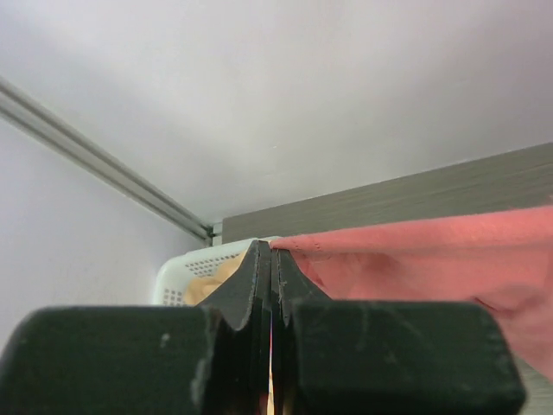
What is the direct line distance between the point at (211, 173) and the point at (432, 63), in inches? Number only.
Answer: 14.3
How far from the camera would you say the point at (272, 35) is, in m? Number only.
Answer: 0.355
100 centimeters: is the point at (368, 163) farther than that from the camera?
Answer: no
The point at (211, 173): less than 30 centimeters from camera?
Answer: no
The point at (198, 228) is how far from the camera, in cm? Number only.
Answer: 71.8
